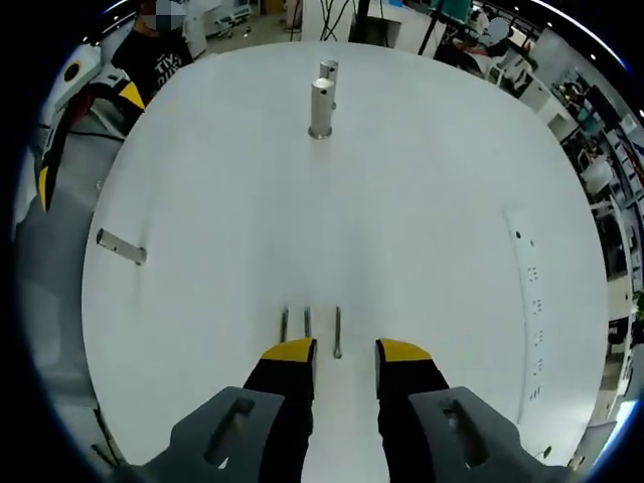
Estimate the camera's range to the cotter pins at (307, 321).
Answer:
15.4 centimeters
Between point (495, 318) and the cotter pins at (307, 321), what's the distance?
Answer:
18.9 centimeters
Which one is deeper in the image, point (427, 84) or point (455, 220)?
Answer:
point (427, 84)
What distance separates point (201, 276) from the camera?
Answer:
15.6 centimeters
Report the depth value at point (226, 359).
Answer:
13.8 centimeters
